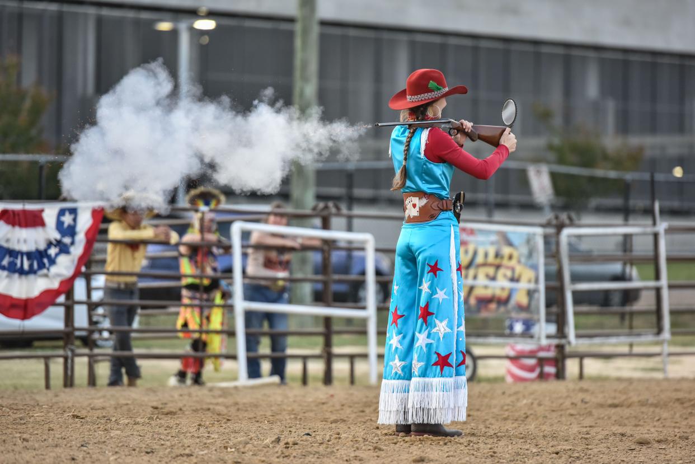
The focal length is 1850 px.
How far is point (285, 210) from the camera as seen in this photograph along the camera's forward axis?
18891 millimetres

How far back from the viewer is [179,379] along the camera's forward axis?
61.0 feet

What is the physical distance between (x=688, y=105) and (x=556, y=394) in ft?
186

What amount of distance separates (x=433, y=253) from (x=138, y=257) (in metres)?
7.28

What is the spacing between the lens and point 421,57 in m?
59.9

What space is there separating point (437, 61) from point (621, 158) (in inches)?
271

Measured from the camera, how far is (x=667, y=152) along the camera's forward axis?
69.3 m

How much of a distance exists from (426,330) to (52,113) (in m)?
38.9

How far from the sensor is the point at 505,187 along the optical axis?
62.1 meters

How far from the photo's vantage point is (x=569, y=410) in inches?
557

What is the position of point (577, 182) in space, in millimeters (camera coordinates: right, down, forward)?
(6503, -1410, 52250)

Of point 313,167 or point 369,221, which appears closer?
point 313,167

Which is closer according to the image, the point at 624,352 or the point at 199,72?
the point at 624,352

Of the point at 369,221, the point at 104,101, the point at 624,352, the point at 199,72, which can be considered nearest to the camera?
the point at 104,101

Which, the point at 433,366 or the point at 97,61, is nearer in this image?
the point at 433,366

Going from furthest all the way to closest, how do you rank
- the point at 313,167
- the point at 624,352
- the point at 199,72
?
the point at 199,72
the point at 313,167
the point at 624,352

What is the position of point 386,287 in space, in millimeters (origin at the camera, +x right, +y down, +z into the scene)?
(687, 965, 32156)

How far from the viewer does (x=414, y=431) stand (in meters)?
11.1

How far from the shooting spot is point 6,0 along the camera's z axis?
1889 inches

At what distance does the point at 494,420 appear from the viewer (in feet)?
42.4

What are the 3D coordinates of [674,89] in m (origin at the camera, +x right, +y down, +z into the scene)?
(12.40, -5.40, 70.06)

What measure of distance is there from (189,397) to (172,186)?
172 centimetres

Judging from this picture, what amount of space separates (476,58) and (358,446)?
52607mm
